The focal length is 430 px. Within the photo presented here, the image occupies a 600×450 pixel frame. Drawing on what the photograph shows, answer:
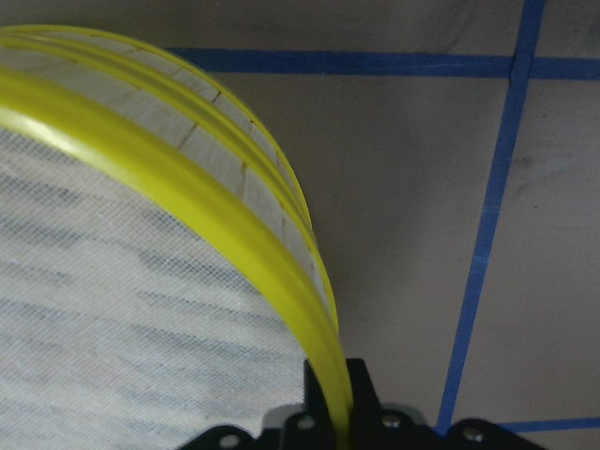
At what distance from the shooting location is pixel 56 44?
123mm

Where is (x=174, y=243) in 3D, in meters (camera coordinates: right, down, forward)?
(-0.045, 0.007, 0.149)

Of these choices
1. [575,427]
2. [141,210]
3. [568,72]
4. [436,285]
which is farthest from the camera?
[575,427]

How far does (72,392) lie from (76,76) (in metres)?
0.142

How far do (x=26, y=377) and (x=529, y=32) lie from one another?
26.8 cm

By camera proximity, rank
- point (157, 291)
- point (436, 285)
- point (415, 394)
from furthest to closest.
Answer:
point (415, 394) > point (436, 285) > point (157, 291)

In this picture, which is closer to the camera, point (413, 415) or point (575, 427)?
point (413, 415)

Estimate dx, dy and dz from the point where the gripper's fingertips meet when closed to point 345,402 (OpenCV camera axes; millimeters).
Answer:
(1, -9, -36)

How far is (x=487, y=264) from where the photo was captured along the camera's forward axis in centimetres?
24.9

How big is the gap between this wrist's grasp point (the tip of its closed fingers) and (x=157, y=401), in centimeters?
8.0

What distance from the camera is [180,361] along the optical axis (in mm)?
177

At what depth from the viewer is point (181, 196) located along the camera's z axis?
9.8 cm

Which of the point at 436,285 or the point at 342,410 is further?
the point at 436,285

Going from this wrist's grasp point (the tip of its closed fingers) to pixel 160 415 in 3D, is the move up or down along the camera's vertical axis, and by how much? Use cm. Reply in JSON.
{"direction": "down", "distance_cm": 2.4}

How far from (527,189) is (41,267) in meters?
0.231

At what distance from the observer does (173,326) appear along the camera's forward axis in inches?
6.71

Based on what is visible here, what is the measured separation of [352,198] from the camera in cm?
22.6

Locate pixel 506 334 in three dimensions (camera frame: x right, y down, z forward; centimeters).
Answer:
(12.6, 7.0, 27.0)

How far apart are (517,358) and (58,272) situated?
0.876 ft

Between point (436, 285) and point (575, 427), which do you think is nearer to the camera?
point (436, 285)

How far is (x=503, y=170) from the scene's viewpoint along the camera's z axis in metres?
0.226

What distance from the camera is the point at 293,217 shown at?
13.8 centimetres

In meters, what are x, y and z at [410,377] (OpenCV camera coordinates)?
(0.067, 0.100, 0.278)

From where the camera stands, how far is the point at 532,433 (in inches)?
12.17

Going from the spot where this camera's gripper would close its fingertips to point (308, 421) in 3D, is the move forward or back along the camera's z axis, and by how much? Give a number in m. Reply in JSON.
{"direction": "back", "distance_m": 0.047}

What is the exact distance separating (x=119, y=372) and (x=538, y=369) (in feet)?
0.841

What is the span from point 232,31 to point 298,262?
123mm
